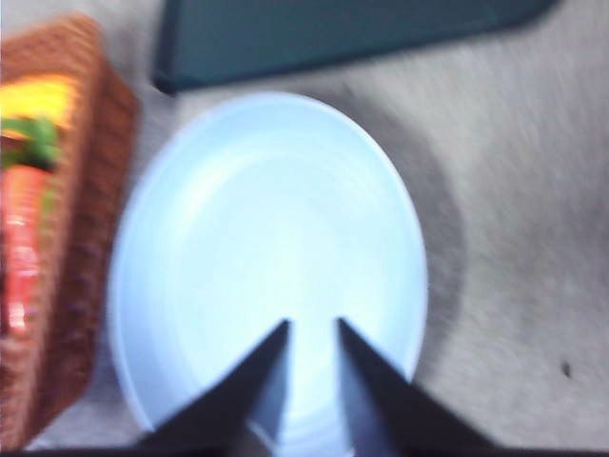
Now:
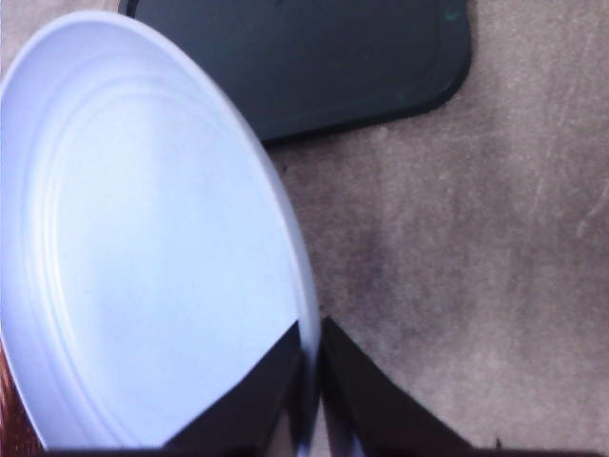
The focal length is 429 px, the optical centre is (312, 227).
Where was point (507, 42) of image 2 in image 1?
out of view
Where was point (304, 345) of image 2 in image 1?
on the gripper
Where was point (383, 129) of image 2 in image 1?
[463, 46]
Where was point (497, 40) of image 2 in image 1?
out of view
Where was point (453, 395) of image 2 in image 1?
[520, 319]
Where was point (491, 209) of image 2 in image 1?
[580, 132]
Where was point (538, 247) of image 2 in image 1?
out of view
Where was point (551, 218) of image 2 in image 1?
out of view
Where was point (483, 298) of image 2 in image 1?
[563, 223]
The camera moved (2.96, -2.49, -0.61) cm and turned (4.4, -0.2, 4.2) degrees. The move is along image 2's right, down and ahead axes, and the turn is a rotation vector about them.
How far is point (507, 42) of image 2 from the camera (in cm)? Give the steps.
Match in image 1: out of view, so can't triangulate
Depth by eye ≈ 18.8 cm
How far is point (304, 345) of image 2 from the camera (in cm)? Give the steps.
Match in image 1: it moves with the camera, so can't triangulate
Depth by eye ≈ 10.4 cm
